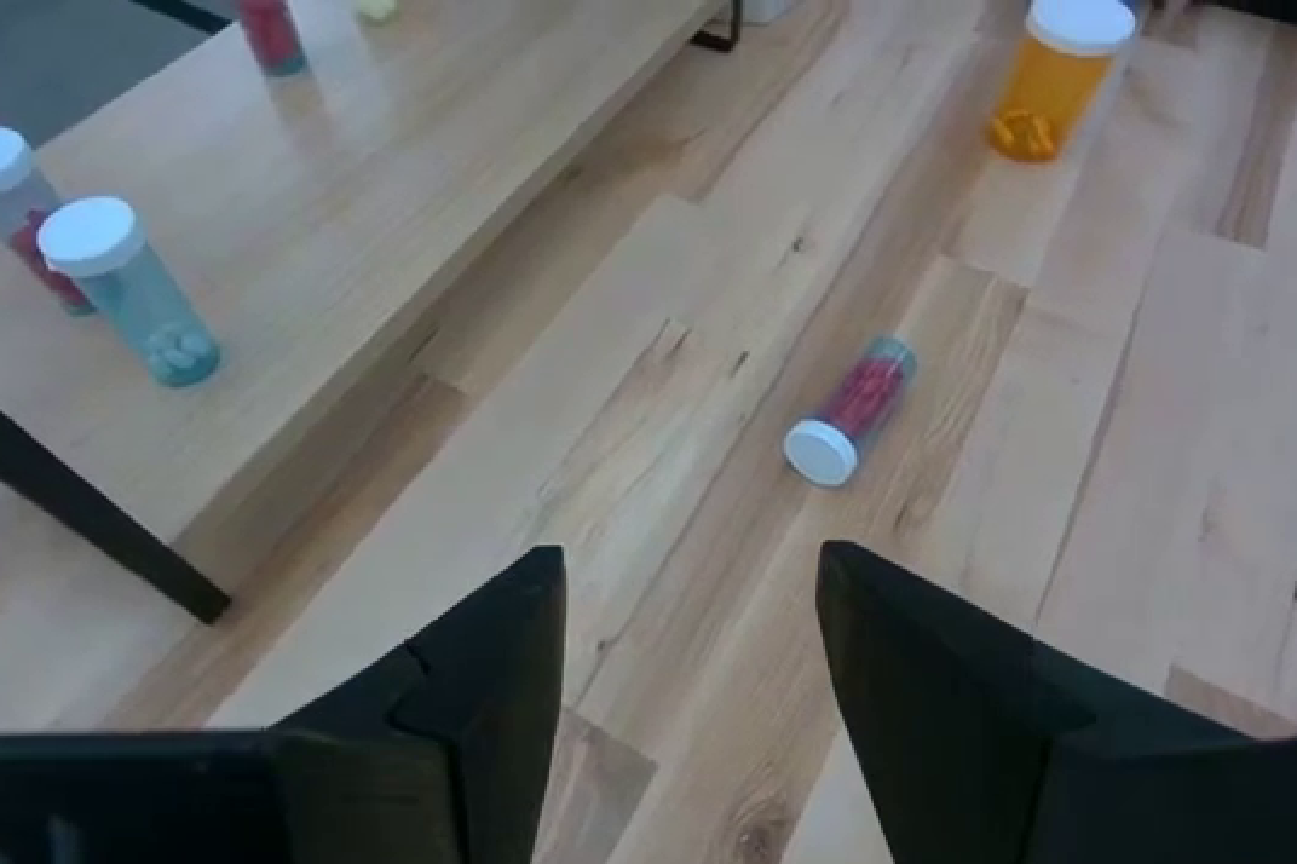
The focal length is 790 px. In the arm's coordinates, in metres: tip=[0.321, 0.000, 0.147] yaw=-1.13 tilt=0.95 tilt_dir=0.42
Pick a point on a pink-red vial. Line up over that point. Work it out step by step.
Pink-red vial: at (836, 434)
Spot straight below the gripper: (639, 798)
Gap right in the image ≈ 0.071 m
Gap up in the image ≈ 0.116 m
Image right, in the arm's axes = (cos(yaw), sin(yaw)) = (cos(-1.13), sin(-1.13)) = (0.427, -0.904)
Image up, in the arm's axes = (-sin(yaw), cos(yaw)) = (0.904, 0.427)
Move = gap right × image right + gap up × image up = 0.071 × (0.427, -0.904) + 0.116 × (0.904, 0.427) = (0.135, -0.015) m
Goal = tip + move = (0.321, 0.000) + (0.135, -0.015) = (0.456, -0.015) m
Length of the move = √(0.135² + (-0.015)²) = 0.136 m
Lined up before the move (within 0.02 m)? 0.136 ≥ 0.02, so no
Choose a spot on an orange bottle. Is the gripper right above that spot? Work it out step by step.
Orange bottle: at (1061, 68)
Spot straight below the gripper: (639, 798)
Gap right in the image ≈ 0.198 m
Gap up in the image ≈ 0.301 m
Image right, in the arm's axes = (cos(yaw), sin(yaw)) = (cos(-1.13), sin(-1.13)) = (0.427, -0.904)
Image up, in the arm's axes = (-sin(yaw), cos(yaw)) = (0.904, 0.427)
Move = gap right × image right + gap up × image up = 0.198 × (0.427, -0.904) + 0.301 × (0.904, 0.427) = (0.357, -0.050) m
Goal = tip + move = (0.321, 0.000) + (0.357, -0.050) = (0.678, -0.050) m
Length of the move = √(0.357² + (-0.050)²) = 0.360 m
Lined up (within 0.02 m)? 0.360 ≥ 0.02, so no
